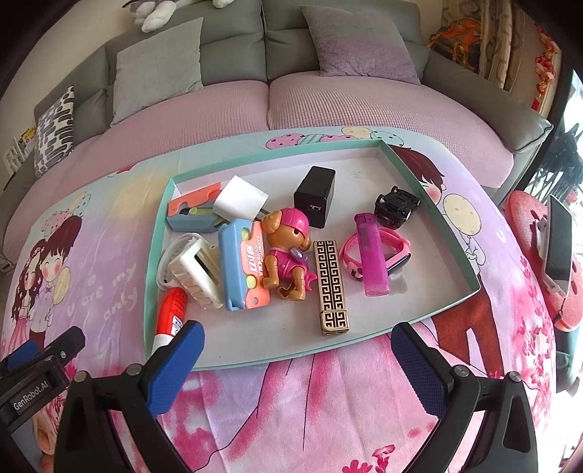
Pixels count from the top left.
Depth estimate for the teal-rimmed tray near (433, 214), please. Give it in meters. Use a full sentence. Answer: Looking through the camera, the teal-rimmed tray near (433, 214) is about 0.205 meters away.
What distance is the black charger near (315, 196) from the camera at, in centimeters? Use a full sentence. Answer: The black charger near (315, 196) lies at roughly 19.5 centimeters from the camera.
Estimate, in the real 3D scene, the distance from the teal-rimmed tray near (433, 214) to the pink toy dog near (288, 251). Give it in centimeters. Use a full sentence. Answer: Between the teal-rimmed tray near (433, 214) and the pink toy dog near (288, 251), the distance is 16.1 centimeters.
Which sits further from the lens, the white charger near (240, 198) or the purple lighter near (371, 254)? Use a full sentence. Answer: Of the purple lighter near (371, 254) and the white charger near (240, 198), the one with the larger depth is the white charger.
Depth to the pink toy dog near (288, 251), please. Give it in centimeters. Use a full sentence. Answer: The distance between the lens and the pink toy dog near (288, 251) is 18.6 centimeters.
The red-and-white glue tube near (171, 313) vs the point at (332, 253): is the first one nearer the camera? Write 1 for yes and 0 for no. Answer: 1
